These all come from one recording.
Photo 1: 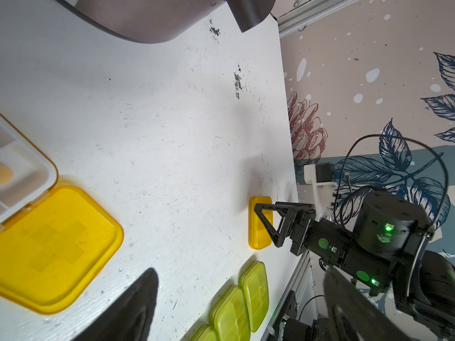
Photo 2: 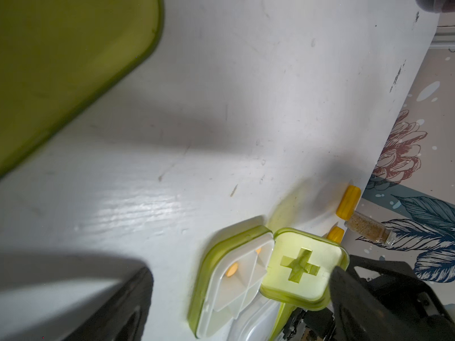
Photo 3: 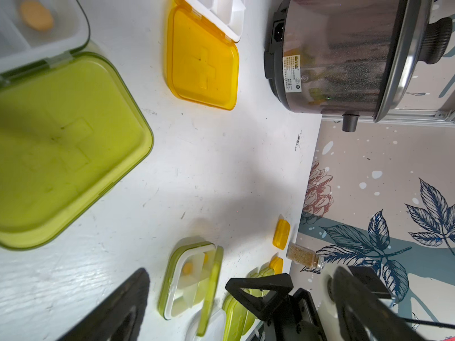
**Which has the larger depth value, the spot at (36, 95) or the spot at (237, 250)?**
spot at (237, 250)

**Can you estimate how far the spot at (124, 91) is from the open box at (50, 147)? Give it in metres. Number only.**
0.055

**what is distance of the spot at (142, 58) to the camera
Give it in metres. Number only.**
0.149

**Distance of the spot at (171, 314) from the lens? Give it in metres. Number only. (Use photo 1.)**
0.236

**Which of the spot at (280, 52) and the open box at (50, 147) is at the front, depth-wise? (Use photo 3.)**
open box at (50, 147)

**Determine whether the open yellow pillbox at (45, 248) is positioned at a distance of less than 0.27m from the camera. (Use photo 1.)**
yes

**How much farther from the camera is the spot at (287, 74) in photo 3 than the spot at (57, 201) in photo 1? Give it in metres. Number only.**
0.118

